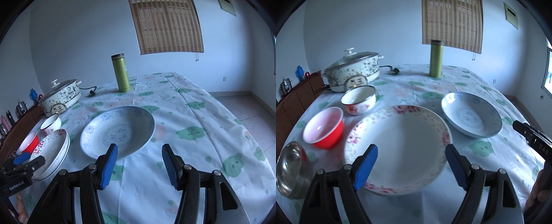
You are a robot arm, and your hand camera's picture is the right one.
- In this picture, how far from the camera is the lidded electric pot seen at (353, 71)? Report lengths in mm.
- Looks like 333 mm.
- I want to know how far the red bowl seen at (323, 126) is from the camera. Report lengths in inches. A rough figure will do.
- The red bowl seen at (323, 126) sits about 8 in away.
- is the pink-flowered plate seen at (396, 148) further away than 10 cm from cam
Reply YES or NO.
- YES.
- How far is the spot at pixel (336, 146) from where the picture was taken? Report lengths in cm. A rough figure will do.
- It's 18 cm away.
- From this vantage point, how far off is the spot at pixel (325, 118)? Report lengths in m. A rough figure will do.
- That's 0.20 m.
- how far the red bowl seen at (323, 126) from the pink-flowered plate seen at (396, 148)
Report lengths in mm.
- Roughly 202 mm.
